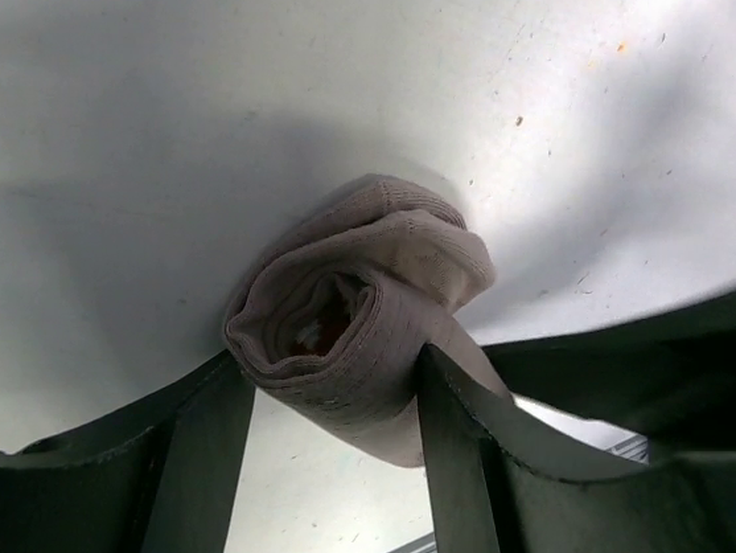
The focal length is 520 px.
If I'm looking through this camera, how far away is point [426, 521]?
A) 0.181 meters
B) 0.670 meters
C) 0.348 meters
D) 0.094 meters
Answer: C) 0.348 meters
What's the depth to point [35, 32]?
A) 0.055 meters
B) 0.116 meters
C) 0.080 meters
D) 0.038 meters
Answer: C) 0.080 meters
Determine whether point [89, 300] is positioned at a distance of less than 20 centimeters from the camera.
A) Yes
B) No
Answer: A) Yes
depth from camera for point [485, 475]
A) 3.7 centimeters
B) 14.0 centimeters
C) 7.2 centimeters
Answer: C) 7.2 centimeters
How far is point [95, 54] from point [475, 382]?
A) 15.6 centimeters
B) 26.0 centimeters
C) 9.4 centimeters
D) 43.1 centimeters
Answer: C) 9.4 centimeters
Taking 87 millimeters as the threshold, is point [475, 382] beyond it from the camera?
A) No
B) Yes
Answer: B) Yes
